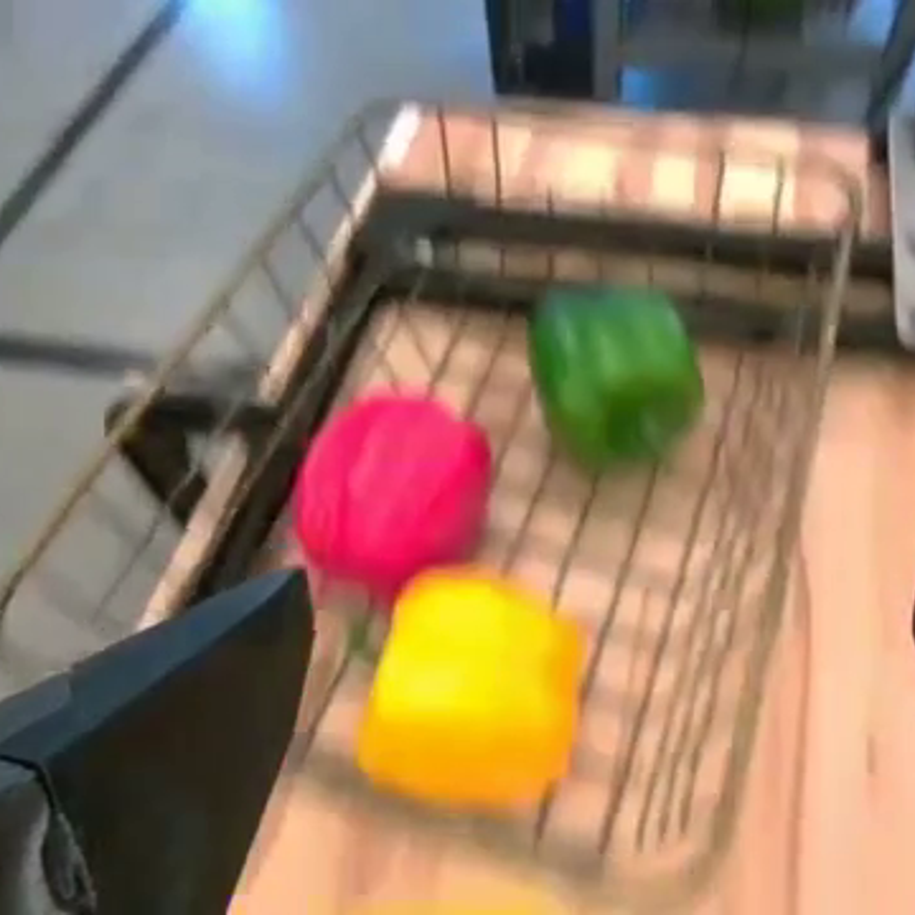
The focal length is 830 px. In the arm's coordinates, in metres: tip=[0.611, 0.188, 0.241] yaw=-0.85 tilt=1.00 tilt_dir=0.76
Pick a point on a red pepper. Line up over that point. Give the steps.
Red pepper: pixel (392, 486)
Going straight down, the gripper lands at: (611, 913)
Gap right in the picture ≈ -0.077 m
Gap up in the picture ≈ 0.137 m
Picture right, in the arm's axes = (cos(yaw), sin(yaw)) = (cos(-0.85), sin(-0.85)) = (0.660, -0.751)
Picture up, in the arm's axes = (-sin(yaw), cos(yaw)) = (0.751, 0.660)
Move = gap right * picture right + gap up * picture up = -0.077 * (0.660, -0.751) + 0.137 * (0.751, 0.660) = (0.052, 0.148) m
Goal = tip + move = (0.611, 0.188) + (0.052, 0.148) = (0.663, 0.336) m
Length of the move = sqrt(0.052^2 + 0.148^2) = 0.157 m
Lined up to begin with (within 0.02 m)? 0.157 >= 0.02, so no
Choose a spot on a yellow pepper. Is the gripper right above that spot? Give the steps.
Yellow pepper: pixel (471, 682)
Going straight down, the gripper lands at: (611, 913)
Gap right in the picture ≈ -0.043 m
Gap up in the picture ≈ 0.057 m
Picture right, in the arm's axes = (cos(yaw), sin(yaw)) = (cos(-0.85), sin(-0.85)) = (0.660, -0.751)
Picture up, in the arm's axes = (-sin(yaw), cos(yaw)) = (0.751, 0.660)
Move = gap right * picture right + gap up * picture up = -0.043 * (0.660, -0.751) + 0.057 * (0.751, 0.660) = (0.014, 0.070) m
Goal = tip + move = (0.611, 0.188) + (0.014, 0.070) = (0.625, 0.258) m
Length of the move = sqrt(0.014^2 + 0.070^2) = 0.071 m
Lined up (within 0.02 m)? 0.071 >= 0.02, so no
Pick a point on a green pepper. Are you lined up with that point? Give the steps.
Green pepper: pixel (613, 372)
Going straight down, the gripper lands at: (611, 913)
Gap right in the picture ≈ 0.011 m
Gap up in the picture ≈ 0.193 m
Picture right, in the arm's axes = (cos(yaw), sin(yaw)) = (cos(-0.85), sin(-0.85)) = (0.660, -0.751)
Picture up, in the arm's axes = (-sin(yaw), cos(yaw)) = (0.751, 0.660)
Move = gap right * picture right + gap up * picture up = 0.011 * (0.660, -0.751) + 0.193 * (0.751, 0.660) = (0.152, 0.119) m
Goal = tip + move = (0.611, 0.188) + (0.152, 0.119) = (0.763, 0.307) m
Length of the move = sqrt(0.152^2 + 0.119^2) = 0.193 m
Lined up (within 0.02 m)? 0.193 >= 0.02, so no
